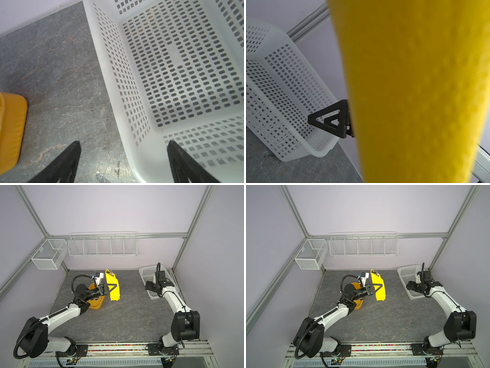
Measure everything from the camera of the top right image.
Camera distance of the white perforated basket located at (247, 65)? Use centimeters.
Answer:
around 55.3 cm
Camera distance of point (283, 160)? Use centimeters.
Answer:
around 44.0 cm
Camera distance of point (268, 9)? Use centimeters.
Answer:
around 63.6 cm
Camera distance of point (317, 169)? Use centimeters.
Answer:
around 51.5 cm
